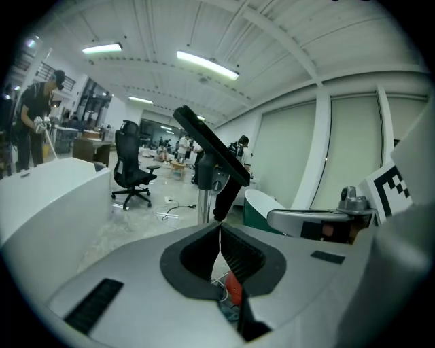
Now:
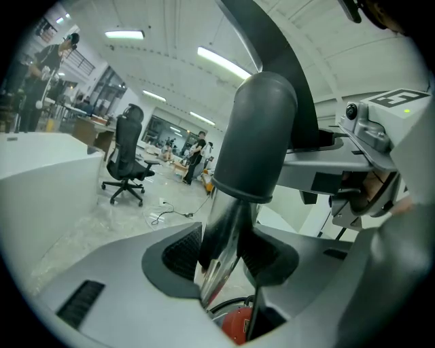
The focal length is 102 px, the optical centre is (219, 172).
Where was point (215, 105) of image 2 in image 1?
[201, 100]
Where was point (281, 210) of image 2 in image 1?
[273, 190]
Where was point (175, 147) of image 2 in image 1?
[169, 145]
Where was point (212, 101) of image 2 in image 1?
[198, 97]
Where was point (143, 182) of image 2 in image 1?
[148, 185]
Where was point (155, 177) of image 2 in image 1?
[156, 179]
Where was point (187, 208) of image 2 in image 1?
[191, 201]
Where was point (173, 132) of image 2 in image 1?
[165, 131]
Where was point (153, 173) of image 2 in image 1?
[155, 176]
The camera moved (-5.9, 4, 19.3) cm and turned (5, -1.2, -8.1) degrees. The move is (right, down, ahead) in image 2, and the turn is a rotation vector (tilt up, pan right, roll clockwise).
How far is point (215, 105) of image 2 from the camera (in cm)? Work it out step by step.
Match in image 1: (201, 100)
Lens distortion: too large to triangulate
Estimated depth ≈ 345.4 cm
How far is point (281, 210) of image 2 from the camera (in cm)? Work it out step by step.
Match in image 1: (273, 190)
Lens distortion: too large to triangulate
Estimated depth ≈ 156.9 cm
